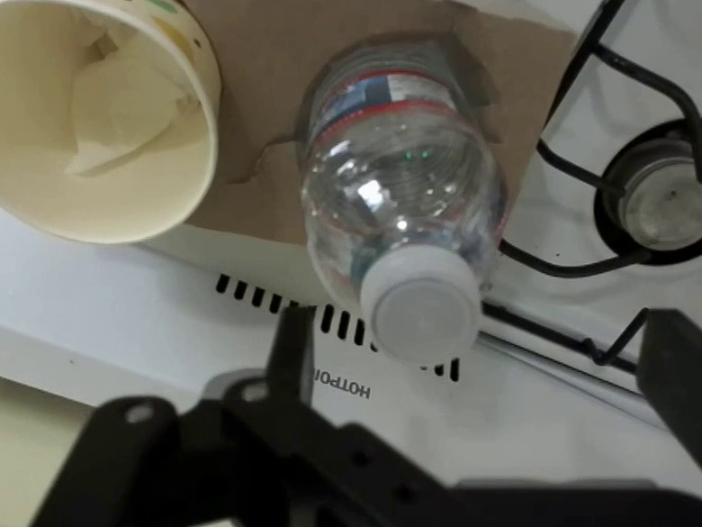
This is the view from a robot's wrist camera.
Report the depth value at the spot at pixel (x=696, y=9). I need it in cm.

It's roughly 36.5 cm from the lens.

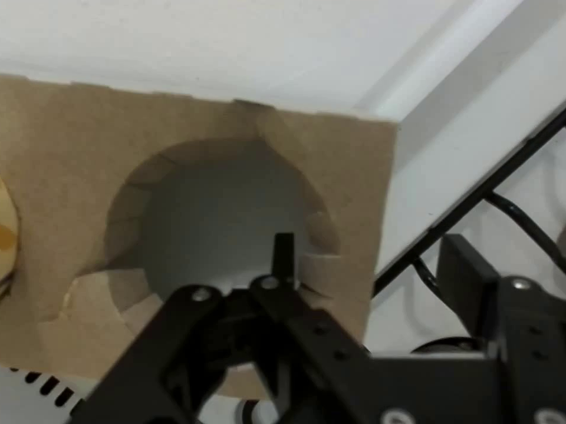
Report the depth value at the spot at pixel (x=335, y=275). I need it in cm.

It's roughly 15.1 cm from the lens.

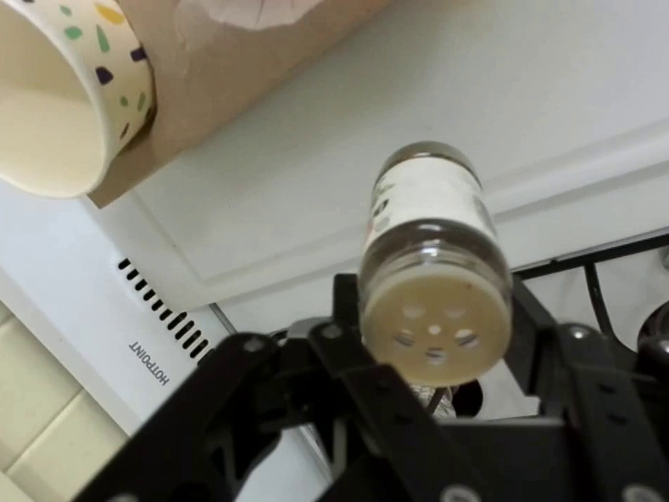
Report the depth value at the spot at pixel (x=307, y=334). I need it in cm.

It's roughly 13.0 cm from the lens.

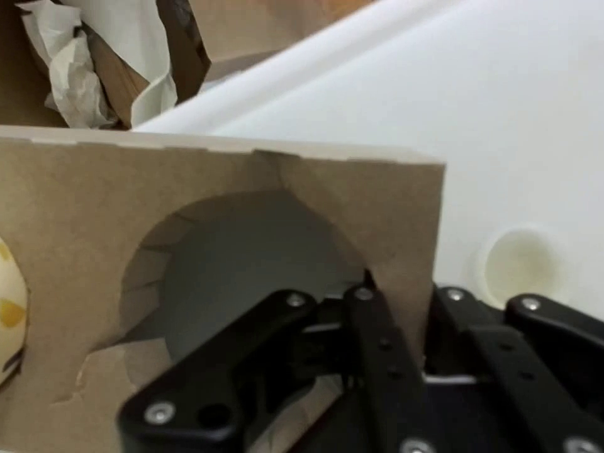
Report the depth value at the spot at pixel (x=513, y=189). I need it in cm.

It's roughly 23.8 cm from the lens.

